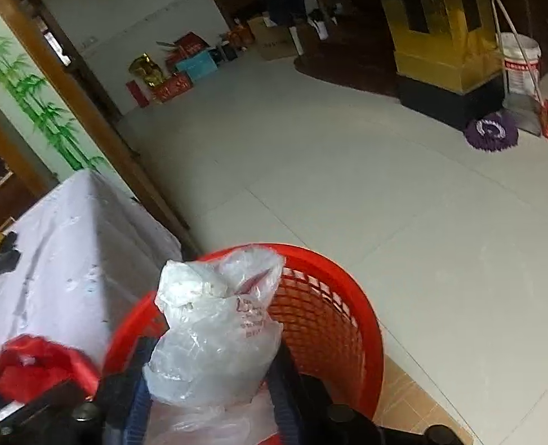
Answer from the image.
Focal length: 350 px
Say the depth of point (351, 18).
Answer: 248 cm
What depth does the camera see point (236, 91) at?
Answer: 301 cm
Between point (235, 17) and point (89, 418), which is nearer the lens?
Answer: Point (89, 418)
